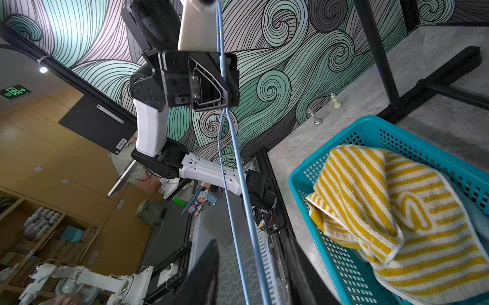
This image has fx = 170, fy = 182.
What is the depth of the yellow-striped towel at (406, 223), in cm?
25.7
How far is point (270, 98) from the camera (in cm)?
73.0
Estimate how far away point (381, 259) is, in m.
0.25
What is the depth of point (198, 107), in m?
0.22
